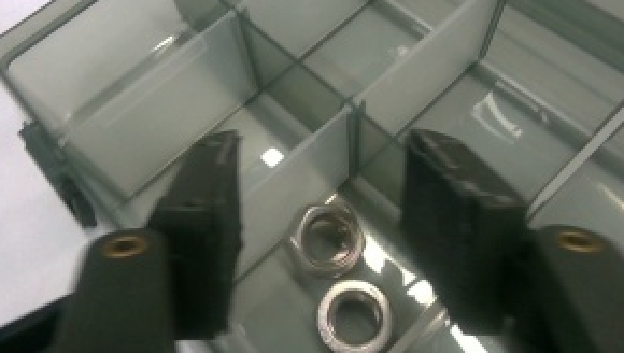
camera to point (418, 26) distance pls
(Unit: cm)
18.0 centimeters

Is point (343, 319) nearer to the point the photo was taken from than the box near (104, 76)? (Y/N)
Y

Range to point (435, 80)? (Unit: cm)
15.3 centimeters

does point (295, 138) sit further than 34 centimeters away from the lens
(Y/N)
N

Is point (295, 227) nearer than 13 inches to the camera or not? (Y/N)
Y

